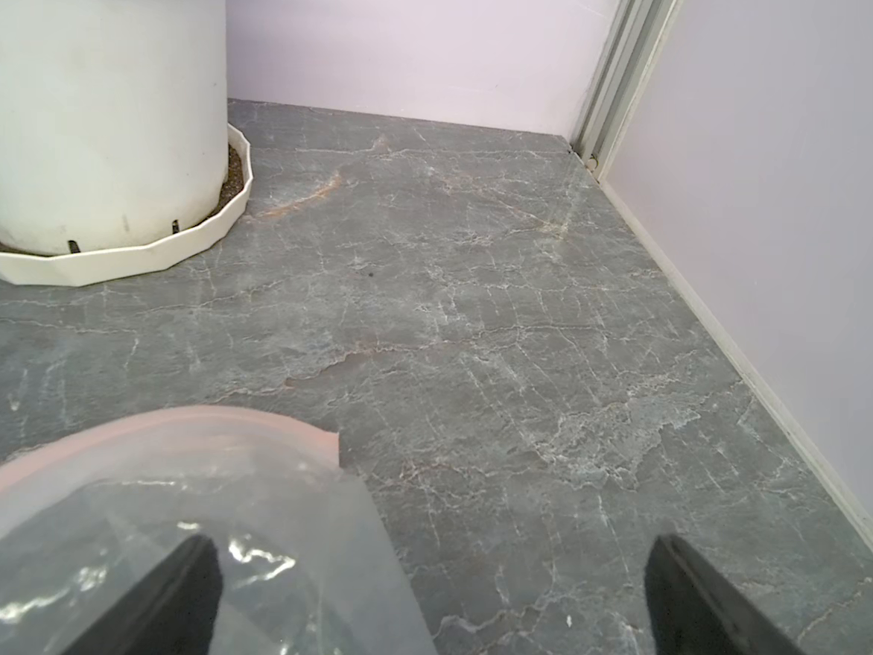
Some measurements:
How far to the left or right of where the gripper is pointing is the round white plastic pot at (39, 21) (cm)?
Left: 14 cm.

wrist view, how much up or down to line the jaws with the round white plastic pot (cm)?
Up: 9 cm.

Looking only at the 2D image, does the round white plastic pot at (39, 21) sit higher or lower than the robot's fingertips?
Higher.

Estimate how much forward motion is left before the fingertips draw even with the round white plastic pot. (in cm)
Around 13 cm.

